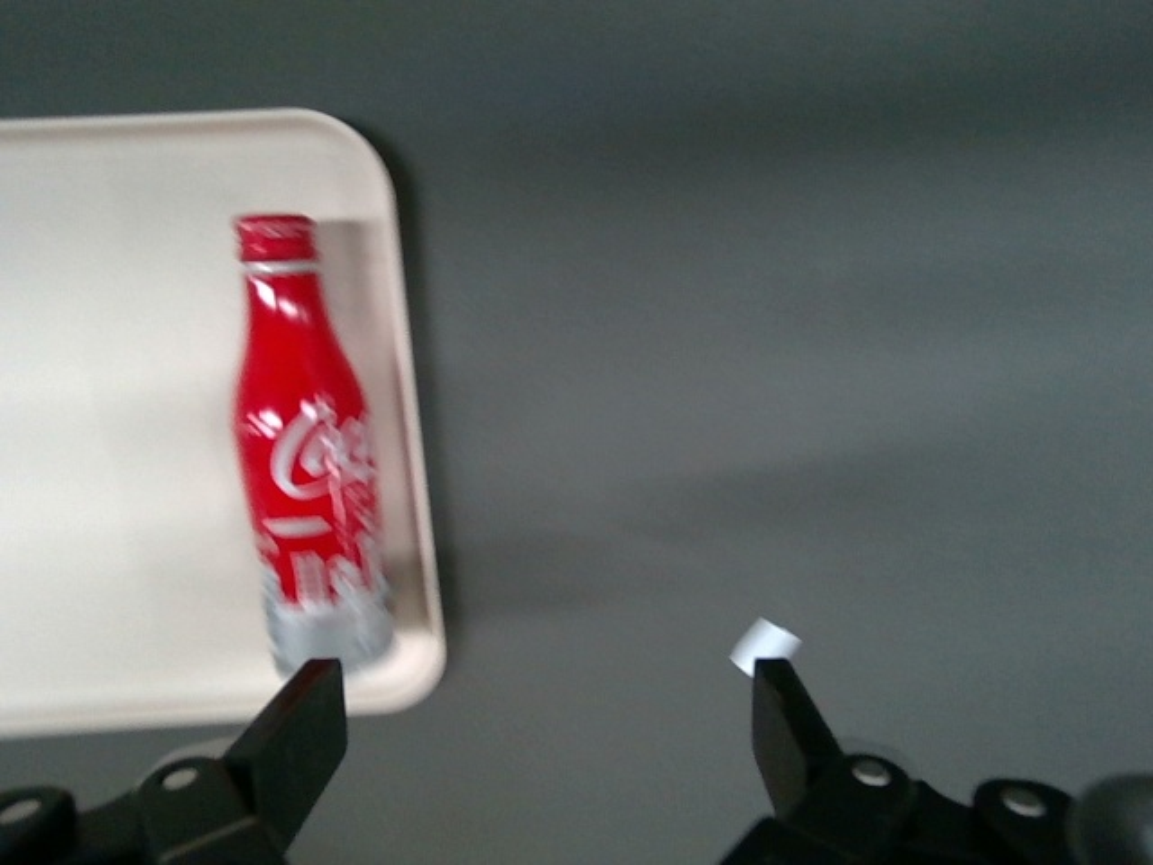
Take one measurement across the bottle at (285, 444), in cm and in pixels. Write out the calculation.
Actual size ≈ 4.8 cm
Opposite edges: (238, 450), (370, 434)
Size in the image = √((370 - 238)² + (450 - 434)²) = 133 px
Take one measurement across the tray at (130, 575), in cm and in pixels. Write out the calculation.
Actual size ≈ 27.7 cm
Opposite edges: (197, 113), (224, 722)
Size in the image = √((224 - 197)² + (722 - 113)²) = 610 px
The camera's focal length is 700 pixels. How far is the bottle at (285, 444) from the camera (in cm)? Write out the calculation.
Depth = focal length · actual size / size in the image = 700 · 4.8 / 133 = 25.3 cm
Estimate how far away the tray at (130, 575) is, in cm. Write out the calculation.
Depth = focal length · actual size / size in the image = 700 · 27.7 / 610 = 31.8 cm
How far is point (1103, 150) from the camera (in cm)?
29.5
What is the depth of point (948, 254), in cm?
30.3
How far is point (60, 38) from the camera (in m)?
0.27
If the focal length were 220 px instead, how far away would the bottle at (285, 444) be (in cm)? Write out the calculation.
Depth = focal length · actual size / size in the image = 220 · 4.8 / 133 = 7.9 cm
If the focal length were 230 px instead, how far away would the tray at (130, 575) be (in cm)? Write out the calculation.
Depth = focal length · actual size / size in the image = 230 · 27.7 / 610 = 10.4 cm
